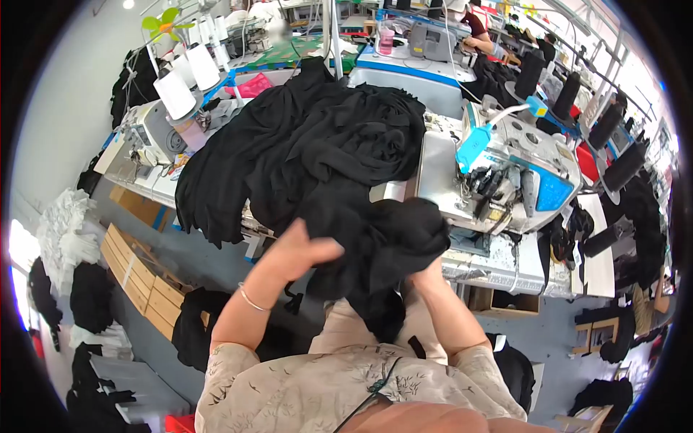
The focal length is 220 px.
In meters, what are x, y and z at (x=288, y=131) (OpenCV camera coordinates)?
(-0.174, -0.254, 0.583)

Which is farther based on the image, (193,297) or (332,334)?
(193,297)

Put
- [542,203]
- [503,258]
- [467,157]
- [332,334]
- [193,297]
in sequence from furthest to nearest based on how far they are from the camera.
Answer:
[193,297] > [332,334] > [503,258] > [542,203] > [467,157]

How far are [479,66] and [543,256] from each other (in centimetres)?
98.3

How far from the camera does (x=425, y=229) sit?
27.5cm

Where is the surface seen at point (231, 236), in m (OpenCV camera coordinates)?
(-0.309, 0.042, 0.524)

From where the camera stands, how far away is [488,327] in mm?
1050

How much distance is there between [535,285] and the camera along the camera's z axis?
399 millimetres

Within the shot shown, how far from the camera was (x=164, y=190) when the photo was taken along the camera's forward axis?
57.4 cm

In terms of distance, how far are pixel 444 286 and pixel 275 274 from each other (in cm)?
23.9

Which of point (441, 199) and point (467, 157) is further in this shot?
point (441, 199)

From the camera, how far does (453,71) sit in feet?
2.65

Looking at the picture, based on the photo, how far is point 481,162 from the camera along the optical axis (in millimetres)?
330

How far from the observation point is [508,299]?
3.031ft

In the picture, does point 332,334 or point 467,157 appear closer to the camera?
point 467,157

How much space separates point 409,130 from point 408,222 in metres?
0.39

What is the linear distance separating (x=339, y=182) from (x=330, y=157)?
0.06 metres

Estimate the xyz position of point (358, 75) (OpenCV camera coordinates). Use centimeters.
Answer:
(4.4, -67.4, 87.2)

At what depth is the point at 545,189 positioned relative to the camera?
30.0cm

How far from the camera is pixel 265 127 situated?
1.860 ft

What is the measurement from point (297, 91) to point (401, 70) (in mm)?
537

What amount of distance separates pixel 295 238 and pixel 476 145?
29.5 cm

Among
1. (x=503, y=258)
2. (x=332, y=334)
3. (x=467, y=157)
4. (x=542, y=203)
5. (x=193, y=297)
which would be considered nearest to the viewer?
(x=467, y=157)
